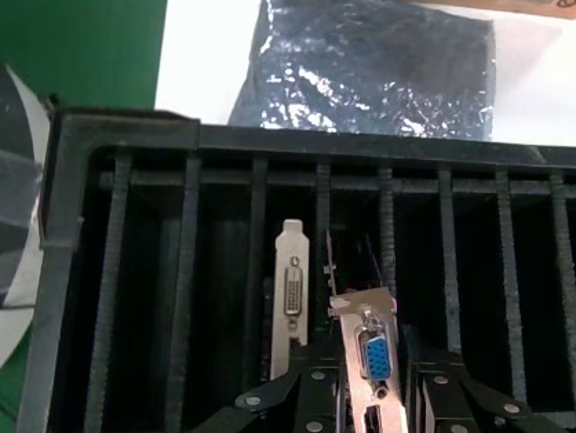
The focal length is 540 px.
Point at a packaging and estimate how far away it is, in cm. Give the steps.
Location: (343, 61)
Edges: (252, 47), (494, 95)
Apparent size = √((494 - 252)² + (95 - 47)²) = 247 px
Physical size ≈ 22.2 cm
Distance from the camera = focal length × physical size / apparent size = 540 × 22.2 / 247 = 48.5 cm
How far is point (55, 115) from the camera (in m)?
0.287
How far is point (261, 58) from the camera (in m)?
0.460
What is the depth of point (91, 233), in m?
0.292
